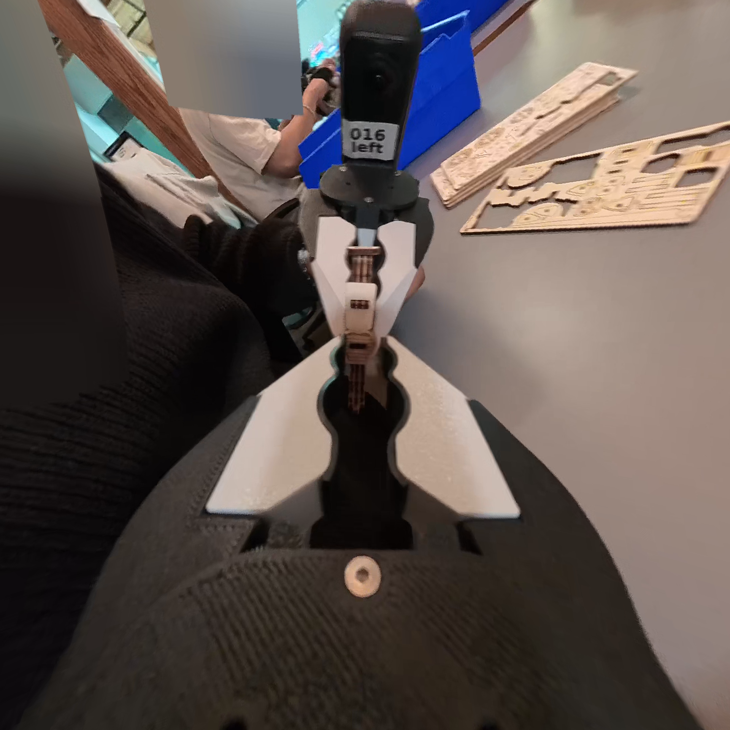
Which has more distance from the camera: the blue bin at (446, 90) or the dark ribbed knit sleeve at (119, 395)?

blue bin

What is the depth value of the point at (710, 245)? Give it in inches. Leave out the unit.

6.5

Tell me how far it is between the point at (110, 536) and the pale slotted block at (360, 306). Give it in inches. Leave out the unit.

6.4

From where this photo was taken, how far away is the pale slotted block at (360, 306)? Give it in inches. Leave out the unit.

5.7

